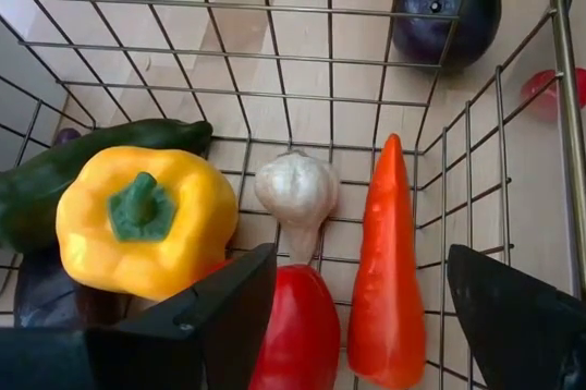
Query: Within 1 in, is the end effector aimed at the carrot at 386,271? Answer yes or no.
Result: No
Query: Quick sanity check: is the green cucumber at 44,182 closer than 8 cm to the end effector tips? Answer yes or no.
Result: No
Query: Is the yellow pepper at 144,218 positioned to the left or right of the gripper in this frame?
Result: Left
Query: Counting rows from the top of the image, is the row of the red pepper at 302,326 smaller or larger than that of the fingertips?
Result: Larger
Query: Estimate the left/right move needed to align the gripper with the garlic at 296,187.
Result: 2.9 cm left
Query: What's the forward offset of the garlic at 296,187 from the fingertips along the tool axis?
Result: 8.3 cm
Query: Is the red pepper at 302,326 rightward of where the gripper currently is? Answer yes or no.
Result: No
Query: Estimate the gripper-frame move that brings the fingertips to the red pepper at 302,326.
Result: 2.3 cm left, 4.4 cm down, 2.4 cm forward
